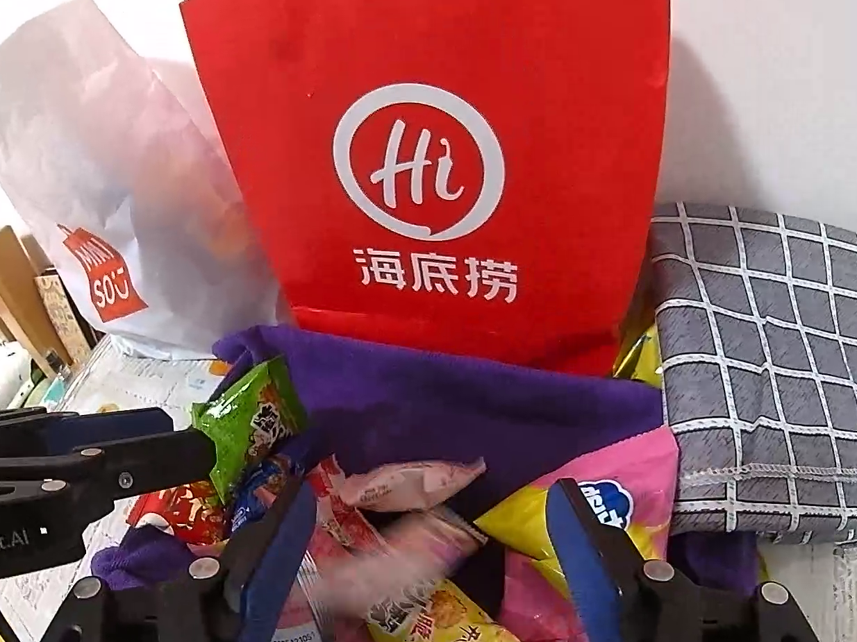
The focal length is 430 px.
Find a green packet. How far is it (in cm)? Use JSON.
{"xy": [258, 410], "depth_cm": 22.0}
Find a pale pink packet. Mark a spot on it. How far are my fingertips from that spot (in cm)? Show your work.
Where the fingertips would meet: pixel (435, 491), depth ≈ 12.9 cm
Pale pink packet: pixel (401, 485), depth ≈ 20.6 cm
Forward = object depth - fingertip depth = 20.6 - 12.9 = 7.7 cm
Right of the fingertips ≈ -1.6 cm
Down from the fingertips ≈ 1.9 cm
Total distance = √(forward² + right² + down²) = √(7.7² + (-1.6)² + 1.9²) = 8.1 cm
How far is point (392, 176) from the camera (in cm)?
19.0
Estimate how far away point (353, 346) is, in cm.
28.1
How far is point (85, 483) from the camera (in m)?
0.084
